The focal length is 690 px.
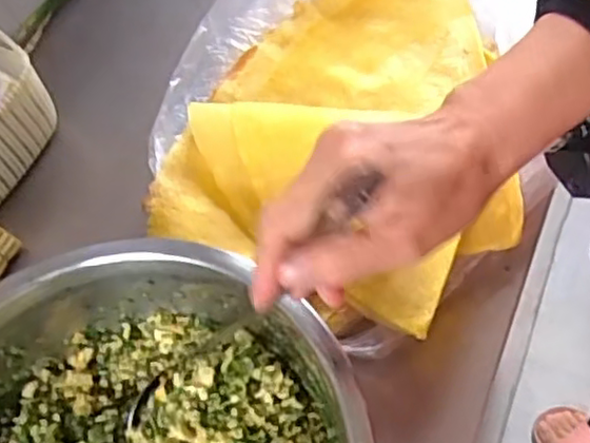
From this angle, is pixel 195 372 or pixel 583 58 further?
pixel 195 372

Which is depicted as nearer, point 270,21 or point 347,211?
point 347,211

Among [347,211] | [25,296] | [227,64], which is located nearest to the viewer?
[347,211]

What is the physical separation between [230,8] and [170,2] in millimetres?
114

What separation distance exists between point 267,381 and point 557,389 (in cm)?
87.5

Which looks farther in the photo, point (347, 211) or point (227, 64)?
point (227, 64)

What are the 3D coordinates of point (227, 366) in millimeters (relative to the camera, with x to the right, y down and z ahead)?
(-39, 84, 429)

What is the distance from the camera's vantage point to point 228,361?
16.91 inches

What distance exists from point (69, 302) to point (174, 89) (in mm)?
184

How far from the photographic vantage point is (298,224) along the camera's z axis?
293mm

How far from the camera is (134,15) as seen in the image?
0.66 metres

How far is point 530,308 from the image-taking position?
488 millimetres

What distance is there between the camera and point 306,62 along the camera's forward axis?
0.54 meters

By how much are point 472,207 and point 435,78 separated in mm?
234

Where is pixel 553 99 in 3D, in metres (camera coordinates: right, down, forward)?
(0.122, -0.057, 0.310)

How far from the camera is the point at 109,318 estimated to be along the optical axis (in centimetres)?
47.1

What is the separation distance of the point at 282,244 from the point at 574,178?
16.7cm

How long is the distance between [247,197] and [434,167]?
0.21 metres

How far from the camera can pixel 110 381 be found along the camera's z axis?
478mm

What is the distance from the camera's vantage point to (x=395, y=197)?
0.29m

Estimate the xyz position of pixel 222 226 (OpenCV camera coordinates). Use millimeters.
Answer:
(-48, 2, 484)

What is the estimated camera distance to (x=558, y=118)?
1.023 feet

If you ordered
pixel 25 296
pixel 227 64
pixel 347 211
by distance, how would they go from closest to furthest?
pixel 347 211, pixel 25 296, pixel 227 64
